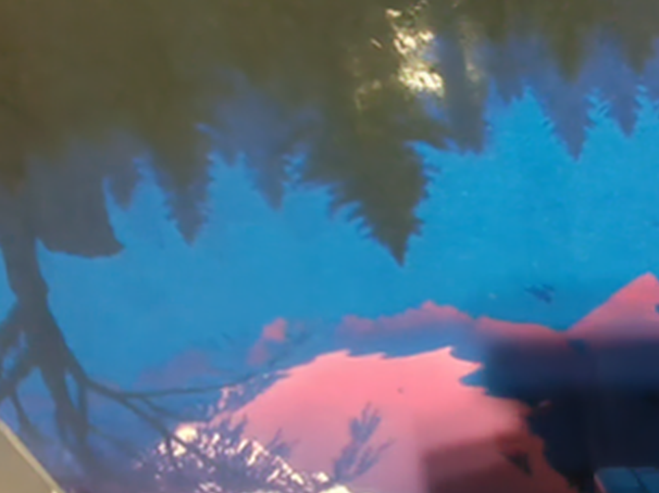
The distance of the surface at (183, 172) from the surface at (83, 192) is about 43 mm.
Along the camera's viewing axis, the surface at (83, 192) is 441 mm out.
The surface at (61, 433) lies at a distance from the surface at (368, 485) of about 135 mm.
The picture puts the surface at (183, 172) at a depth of 435 mm.
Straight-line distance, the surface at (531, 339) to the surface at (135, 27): 215 mm.
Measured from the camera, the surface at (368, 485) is 436 mm away.
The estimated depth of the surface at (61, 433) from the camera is 450 mm.
